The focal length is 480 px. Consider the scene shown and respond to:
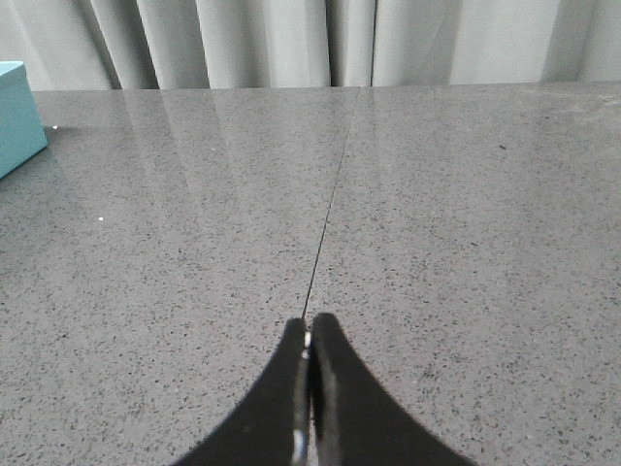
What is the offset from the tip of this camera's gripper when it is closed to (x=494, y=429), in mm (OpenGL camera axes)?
(96, -79, -140)

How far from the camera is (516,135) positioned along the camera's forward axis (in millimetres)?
526

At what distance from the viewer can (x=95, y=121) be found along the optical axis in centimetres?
65.1

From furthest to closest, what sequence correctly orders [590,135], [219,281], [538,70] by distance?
[538,70], [590,135], [219,281]

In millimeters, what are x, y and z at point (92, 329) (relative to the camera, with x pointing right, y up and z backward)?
(-151, -76, -338)

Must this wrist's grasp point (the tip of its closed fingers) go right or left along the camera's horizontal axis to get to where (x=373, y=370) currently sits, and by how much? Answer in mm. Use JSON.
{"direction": "right", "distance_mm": 37}

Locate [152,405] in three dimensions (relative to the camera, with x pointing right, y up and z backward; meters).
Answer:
(-0.091, -0.108, -0.285)

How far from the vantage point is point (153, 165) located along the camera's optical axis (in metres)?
0.535

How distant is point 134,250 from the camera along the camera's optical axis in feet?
1.340

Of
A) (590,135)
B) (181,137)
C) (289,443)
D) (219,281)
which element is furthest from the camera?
(181,137)

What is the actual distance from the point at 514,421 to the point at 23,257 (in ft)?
1.290

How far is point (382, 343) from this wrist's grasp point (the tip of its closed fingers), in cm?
20.3

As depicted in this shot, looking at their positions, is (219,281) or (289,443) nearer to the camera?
(289,443)

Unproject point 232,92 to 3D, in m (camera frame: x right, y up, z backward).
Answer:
(-0.111, 0.190, -0.705)

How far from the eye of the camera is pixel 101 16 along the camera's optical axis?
700mm

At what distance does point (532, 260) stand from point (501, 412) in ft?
0.452

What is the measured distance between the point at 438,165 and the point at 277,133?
0.200 m

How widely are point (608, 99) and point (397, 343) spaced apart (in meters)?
0.470

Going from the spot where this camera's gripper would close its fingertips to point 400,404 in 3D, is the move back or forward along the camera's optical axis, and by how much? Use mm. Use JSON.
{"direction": "forward", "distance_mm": 157}

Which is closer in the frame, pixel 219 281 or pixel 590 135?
pixel 219 281

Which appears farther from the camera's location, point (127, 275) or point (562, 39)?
point (562, 39)

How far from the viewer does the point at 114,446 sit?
0.872 feet

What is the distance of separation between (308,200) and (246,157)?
0.384 feet

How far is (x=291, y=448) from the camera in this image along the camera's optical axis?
0.064 metres

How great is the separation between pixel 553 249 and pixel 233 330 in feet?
0.817

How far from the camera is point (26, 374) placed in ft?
1.018

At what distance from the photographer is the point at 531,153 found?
49.0 centimetres
